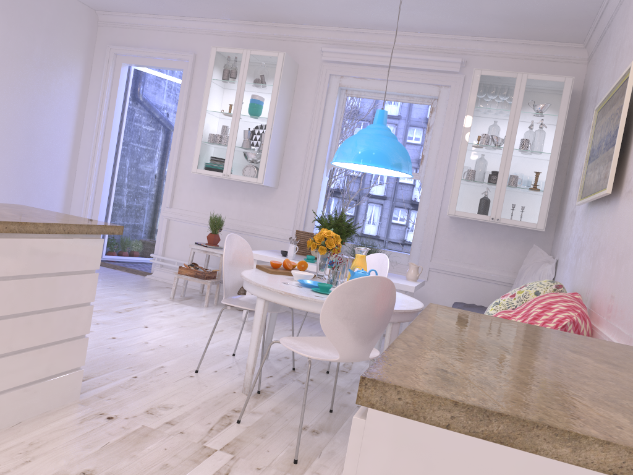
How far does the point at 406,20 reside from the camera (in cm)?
503

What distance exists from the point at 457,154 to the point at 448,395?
4.67m

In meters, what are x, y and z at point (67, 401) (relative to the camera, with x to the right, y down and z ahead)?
(-1.16, 0.76, 2.54)

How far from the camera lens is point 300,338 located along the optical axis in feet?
8.96

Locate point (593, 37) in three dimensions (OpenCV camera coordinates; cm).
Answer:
(231, -167, 458)

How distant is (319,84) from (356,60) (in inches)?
18.0

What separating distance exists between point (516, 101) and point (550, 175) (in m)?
0.70

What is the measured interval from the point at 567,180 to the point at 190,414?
3788mm

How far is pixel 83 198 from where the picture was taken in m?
6.54

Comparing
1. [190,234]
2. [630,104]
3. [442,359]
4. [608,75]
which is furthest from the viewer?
[190,234]

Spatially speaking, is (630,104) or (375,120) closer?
(630,104)

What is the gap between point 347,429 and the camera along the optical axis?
2.82 m

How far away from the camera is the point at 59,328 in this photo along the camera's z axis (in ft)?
7.90

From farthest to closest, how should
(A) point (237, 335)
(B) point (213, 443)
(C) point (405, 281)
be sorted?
1. (C) point (405, 281)
2. (A) point (237, 335)
3. (B) point (213, 443)

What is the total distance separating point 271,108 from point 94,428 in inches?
147

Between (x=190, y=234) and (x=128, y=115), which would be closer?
(x=190, y=234)

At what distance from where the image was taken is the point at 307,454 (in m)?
2.45

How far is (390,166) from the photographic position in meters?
3.46

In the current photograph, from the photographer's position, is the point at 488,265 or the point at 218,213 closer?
the point at 488,265

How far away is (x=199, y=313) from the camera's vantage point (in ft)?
15.9

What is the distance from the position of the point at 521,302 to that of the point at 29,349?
2.54 meters

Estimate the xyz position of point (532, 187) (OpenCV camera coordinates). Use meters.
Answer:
(1.84, -0.42, 4.66)

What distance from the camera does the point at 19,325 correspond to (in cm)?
219
